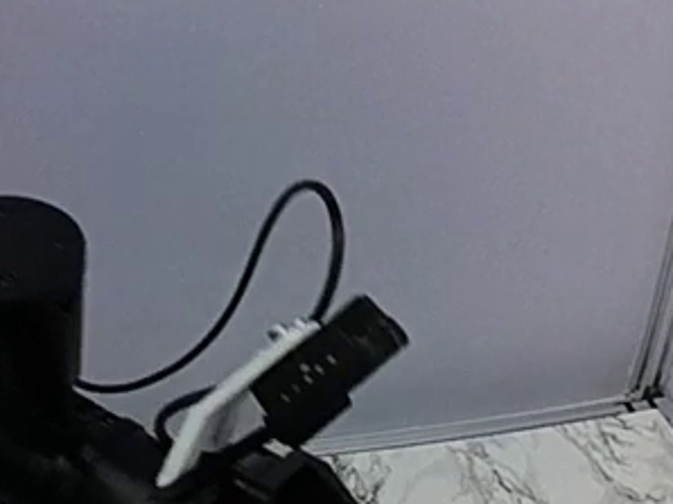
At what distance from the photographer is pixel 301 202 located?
67.5 centimetres

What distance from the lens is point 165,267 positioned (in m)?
0.68

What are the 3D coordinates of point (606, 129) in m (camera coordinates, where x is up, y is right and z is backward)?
(0.115, 0.254, -0.698)

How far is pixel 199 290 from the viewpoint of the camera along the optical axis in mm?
698

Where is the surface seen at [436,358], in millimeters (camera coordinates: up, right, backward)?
(-108, 102, -783)

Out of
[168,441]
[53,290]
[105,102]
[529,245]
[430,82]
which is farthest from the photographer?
[529,245]

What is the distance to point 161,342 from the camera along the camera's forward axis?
0.72 meters

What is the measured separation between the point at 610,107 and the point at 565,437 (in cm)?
32.5

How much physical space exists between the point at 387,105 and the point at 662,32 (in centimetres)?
27.3

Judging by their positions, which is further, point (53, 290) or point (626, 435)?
point (626, 435)

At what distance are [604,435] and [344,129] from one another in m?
0.40

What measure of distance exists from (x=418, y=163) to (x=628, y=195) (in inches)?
8.97

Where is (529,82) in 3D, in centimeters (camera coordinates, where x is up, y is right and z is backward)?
(14.8, 17.0, -66.0)

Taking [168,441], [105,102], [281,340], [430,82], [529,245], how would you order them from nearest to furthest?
[281,340] < [168,441] < [105,102] < [430,82] < [529,245]

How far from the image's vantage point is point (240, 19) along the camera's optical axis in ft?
1.93

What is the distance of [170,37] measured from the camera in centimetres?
58.6

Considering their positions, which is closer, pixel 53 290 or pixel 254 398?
pixel 53 290

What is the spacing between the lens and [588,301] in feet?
2.59

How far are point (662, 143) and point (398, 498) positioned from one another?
1.388ft

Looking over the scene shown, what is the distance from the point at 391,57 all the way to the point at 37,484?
0.47 metres

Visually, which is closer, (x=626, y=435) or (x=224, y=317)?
(x=224, y=317)

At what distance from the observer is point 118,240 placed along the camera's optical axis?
0.66 metres

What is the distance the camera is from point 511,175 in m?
0.70
